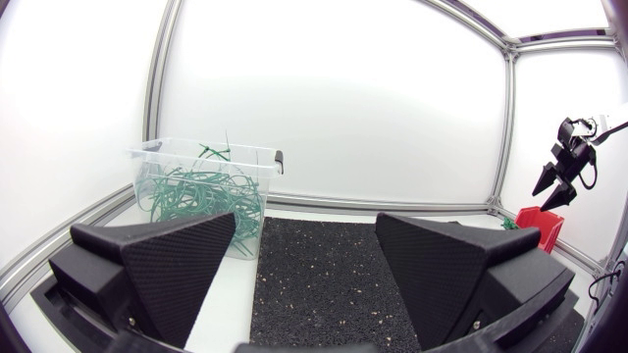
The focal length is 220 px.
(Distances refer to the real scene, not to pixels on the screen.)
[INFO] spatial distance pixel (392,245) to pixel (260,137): 55.3cm
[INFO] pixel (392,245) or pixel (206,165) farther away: pixel (206,165)
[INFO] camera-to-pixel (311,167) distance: 63.8cm
